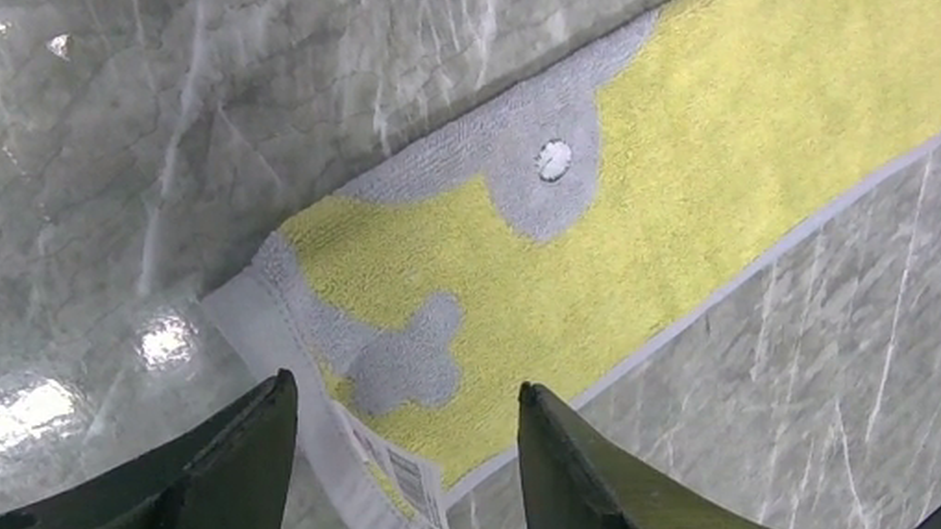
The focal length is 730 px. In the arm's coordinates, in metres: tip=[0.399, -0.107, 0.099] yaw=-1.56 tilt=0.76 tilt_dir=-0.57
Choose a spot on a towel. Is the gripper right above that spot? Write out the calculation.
Towel: at (540, 241)
Going straight down, the gripper lands at: (289, 302)
Error right in the picture ~ 0.089 m
Error up in the picture ~ 0.014 m
Picture right, in the arm's axes = (cos(yaw), sin(yaw)) = (cos(-1.56), sin(-1.56)) = (0.011, -1.000)
Picture up, in the arm's axes = (-sin(yaw), cos(yaw)) = (1.000, 0.011)
Move = error right * picture right + error up * picture up = 0.089 * (0.011, -1.000) + 0.014 * (1.000, 0.011) = (0.015, -0.089) m
Target = tip + move = (0.399, -0.107) + (0.015, -0.089) = (0.414, -0.196) m
Length of the move = sqrt(0.015**2 + (-0.089)**2) = 0.090 m
Lined up (within 0.02 m)? 0.090 >= 0.02, so no
